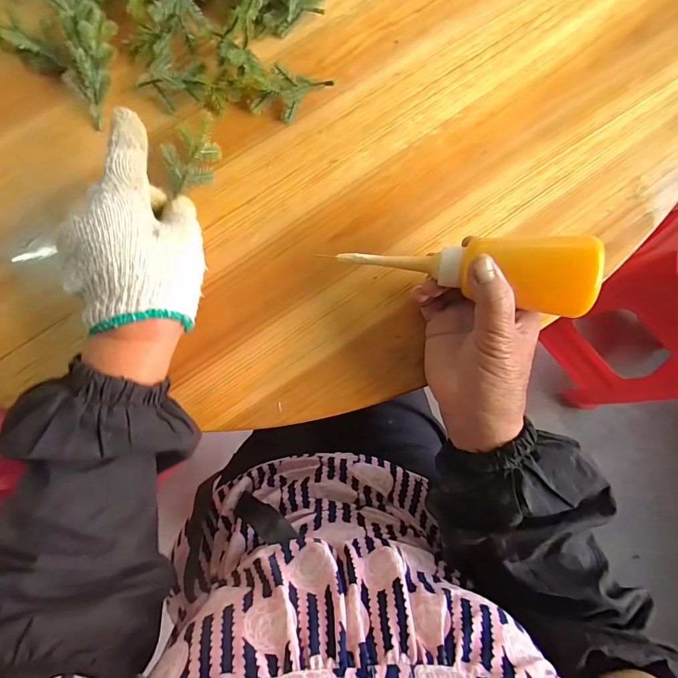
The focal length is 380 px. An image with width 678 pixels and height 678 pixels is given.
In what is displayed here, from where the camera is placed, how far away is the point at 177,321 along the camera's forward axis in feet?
0.906

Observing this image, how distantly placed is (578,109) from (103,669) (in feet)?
1.878

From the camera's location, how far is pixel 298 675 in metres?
0.206

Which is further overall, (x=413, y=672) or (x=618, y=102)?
(x=618, y=102)

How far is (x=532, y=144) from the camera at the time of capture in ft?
1.179

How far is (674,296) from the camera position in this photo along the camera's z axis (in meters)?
0.685

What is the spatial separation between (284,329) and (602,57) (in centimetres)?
40.8

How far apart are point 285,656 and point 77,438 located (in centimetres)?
18.0

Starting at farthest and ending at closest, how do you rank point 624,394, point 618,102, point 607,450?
point 607,450, point 624,394, point 618,102

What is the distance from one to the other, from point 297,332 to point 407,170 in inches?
7.11

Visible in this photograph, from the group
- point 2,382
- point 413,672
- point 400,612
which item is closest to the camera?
point 413,672

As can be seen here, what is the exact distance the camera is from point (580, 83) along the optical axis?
37.0 centimetres

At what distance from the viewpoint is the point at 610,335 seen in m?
1.178

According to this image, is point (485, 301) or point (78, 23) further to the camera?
point (78, 23)

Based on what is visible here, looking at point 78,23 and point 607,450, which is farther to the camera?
point 607,450

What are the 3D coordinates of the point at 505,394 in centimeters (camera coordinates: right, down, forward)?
(11.6, 3.8, 26.4)

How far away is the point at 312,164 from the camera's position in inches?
13.85

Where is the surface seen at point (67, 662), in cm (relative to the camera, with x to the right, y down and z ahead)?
(-15.2, 18.2, 21.4)

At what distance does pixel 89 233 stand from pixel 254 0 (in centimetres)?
26.9

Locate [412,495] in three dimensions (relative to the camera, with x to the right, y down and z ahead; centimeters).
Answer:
(7.8, 16.4, 40.0)

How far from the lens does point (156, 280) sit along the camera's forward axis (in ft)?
0.854

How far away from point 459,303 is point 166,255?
225 millimetres

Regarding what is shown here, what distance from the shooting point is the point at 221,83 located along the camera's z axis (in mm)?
345
